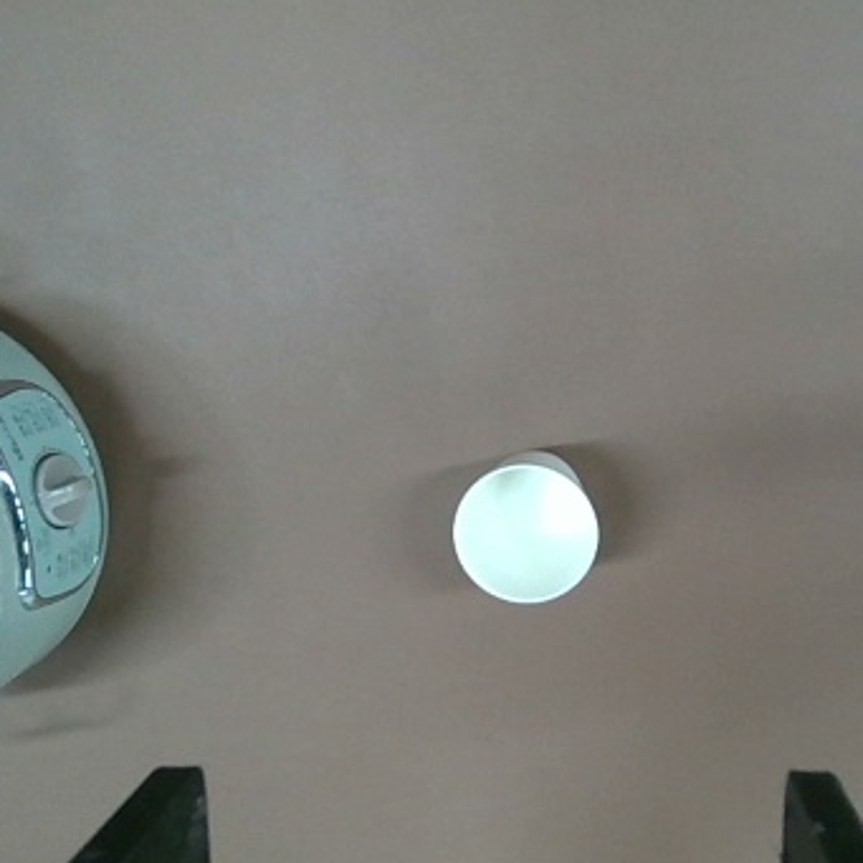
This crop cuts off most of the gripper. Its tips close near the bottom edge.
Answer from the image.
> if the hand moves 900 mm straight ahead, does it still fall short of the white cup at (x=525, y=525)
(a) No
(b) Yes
a
